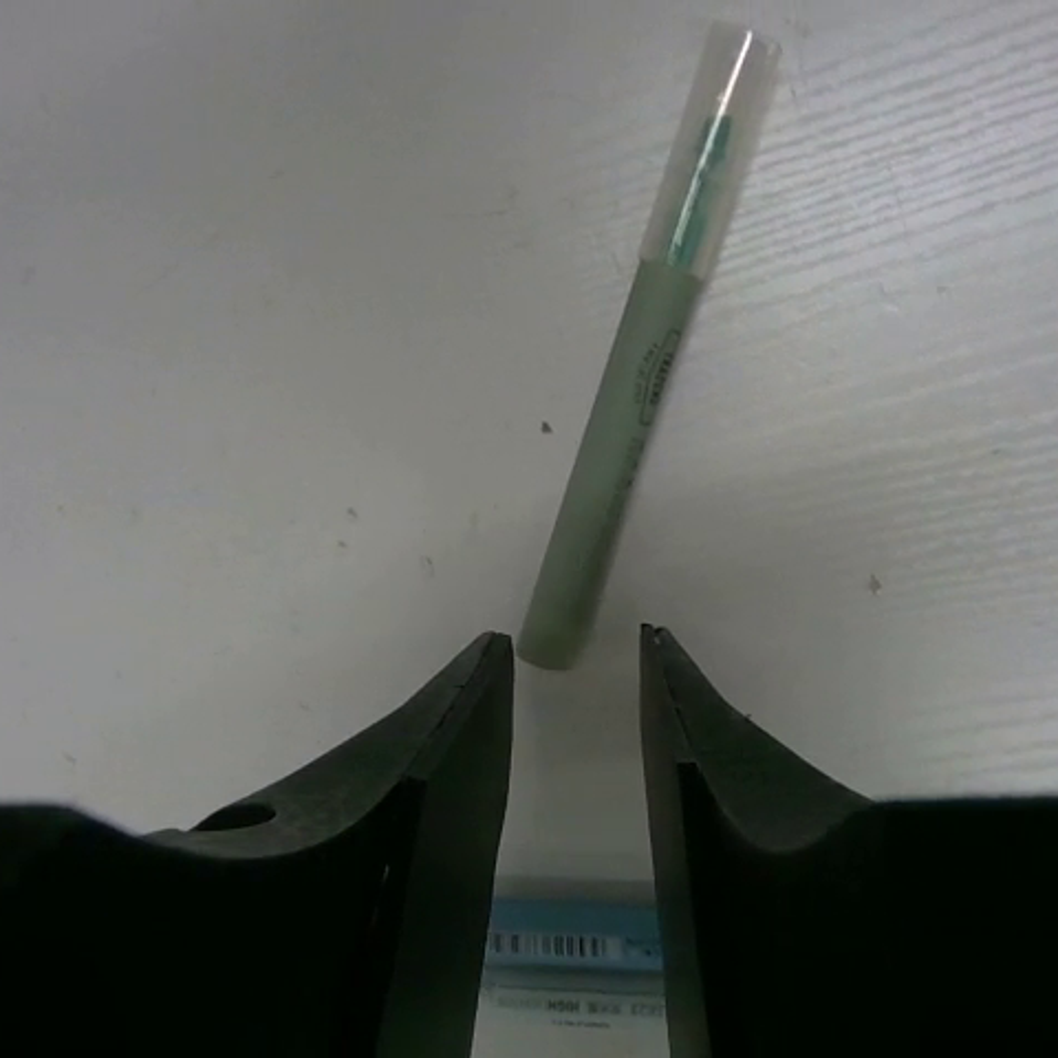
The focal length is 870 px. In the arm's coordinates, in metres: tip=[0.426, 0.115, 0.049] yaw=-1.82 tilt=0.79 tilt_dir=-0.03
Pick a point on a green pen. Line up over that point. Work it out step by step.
Green pen: pixel (713, 153)
Spot straight below the gripper: (599, 625)
Offset right in the picture ~ 0.022 m
Offset up in the picture ~ 0.084 m
Picture right, in the arm's axes = (cos(yaw), sin(yaw)) = (cos(-1.82), sin(-1.82)) = (-0.247, -0.969)
Picture up, in the arm's axes = (-sin(yaw), cos(yaw)) = (0.969, -0.247)
Move = offset right * picture right + offset up * picture up = 0.022 * (-0.247, -0.969) + 0.084 * (0.969, -0.247) = (0.076, -0.042) m
Goal = tip + move = (0.426, 0.115) + (0.076, -0.042) = (0.502, 0.073) m
Length of the move = sqrt(0.076**2 + (-0.042)**2) = 0.087 m
Lined up before the move (within 0.02 m)? 0.087 >= 0.02, so no
